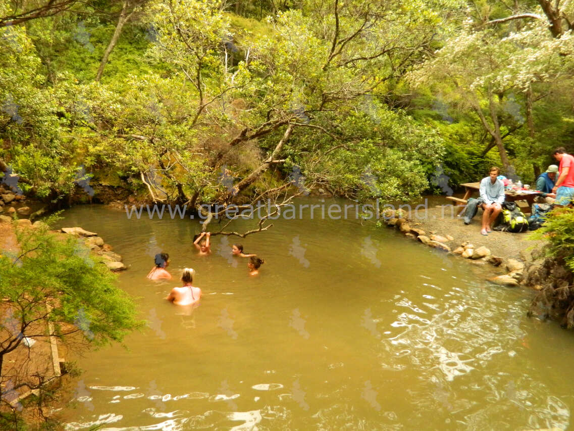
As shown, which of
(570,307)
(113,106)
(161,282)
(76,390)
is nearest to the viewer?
(76,390)

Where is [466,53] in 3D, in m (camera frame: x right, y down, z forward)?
(4.67, -4.19, 9.47)

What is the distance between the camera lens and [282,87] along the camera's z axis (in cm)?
924

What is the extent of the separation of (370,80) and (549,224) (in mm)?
6123

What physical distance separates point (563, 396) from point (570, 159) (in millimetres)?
6342

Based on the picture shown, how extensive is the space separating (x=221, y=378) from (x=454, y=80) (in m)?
13.2

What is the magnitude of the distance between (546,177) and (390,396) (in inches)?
344

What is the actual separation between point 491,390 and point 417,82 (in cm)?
973

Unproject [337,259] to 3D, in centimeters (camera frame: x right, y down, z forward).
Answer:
(123, 107, 887)

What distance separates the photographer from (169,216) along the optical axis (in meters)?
12.6

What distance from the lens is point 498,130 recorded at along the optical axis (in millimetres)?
15441

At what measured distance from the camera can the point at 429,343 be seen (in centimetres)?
523

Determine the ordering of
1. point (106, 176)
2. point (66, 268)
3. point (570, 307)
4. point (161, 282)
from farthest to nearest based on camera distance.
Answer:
point (106, 176), point (161, 282), point (570, 307), point (66, 268)

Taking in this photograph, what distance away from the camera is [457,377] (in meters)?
4.49

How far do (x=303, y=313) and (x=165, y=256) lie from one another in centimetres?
313

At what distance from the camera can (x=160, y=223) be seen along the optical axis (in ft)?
38.0

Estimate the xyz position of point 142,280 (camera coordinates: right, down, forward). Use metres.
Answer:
(-2.75, 1.25, 7.18)

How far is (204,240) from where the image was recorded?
9.50m

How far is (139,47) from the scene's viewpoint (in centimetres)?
1943

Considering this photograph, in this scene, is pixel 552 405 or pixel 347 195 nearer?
pixel 552 405

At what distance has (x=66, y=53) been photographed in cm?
1721

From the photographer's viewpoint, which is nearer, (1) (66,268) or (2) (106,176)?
(1) (66,268)

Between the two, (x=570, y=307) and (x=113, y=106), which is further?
(x=113, y=106)
